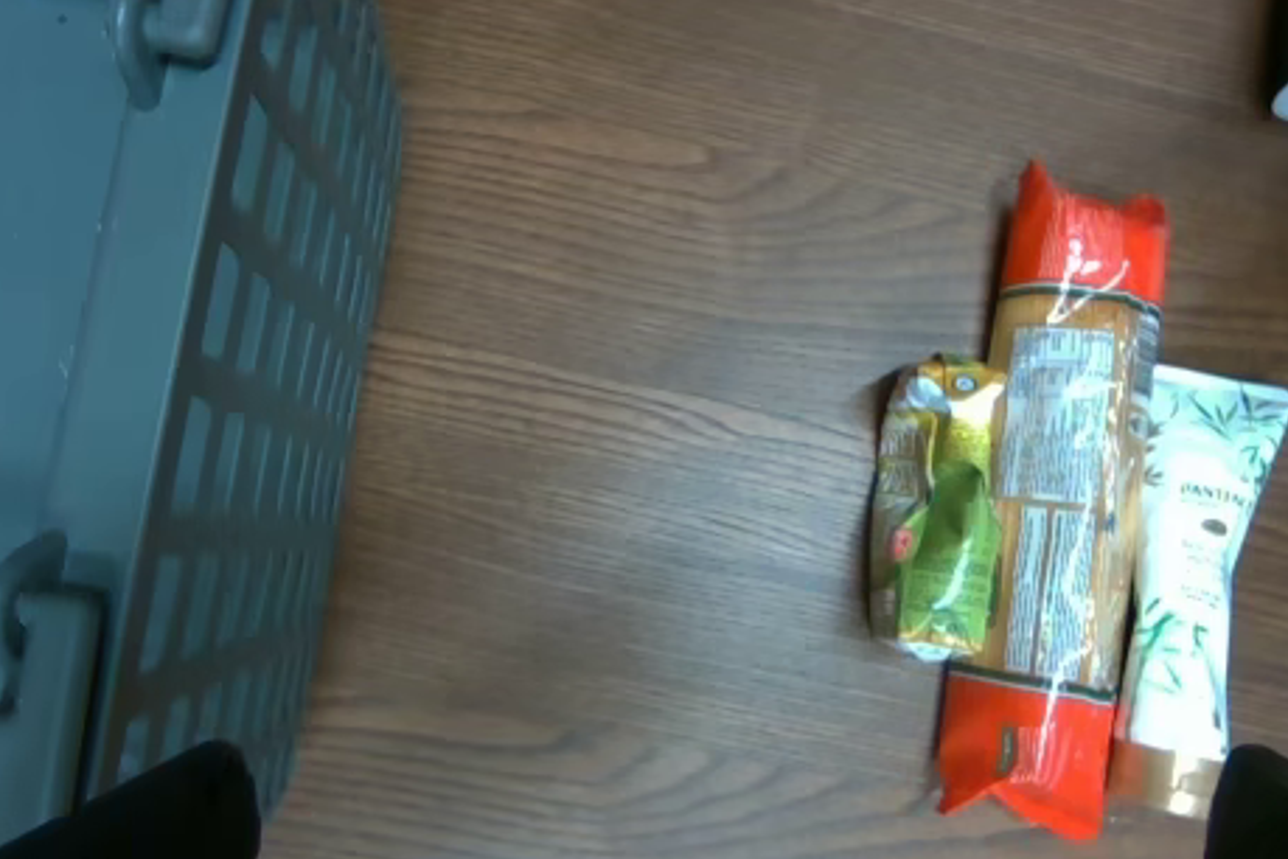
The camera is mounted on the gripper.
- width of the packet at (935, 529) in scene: 52 mm.
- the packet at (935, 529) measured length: 129 mm.
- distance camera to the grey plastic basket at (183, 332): 184 mm.
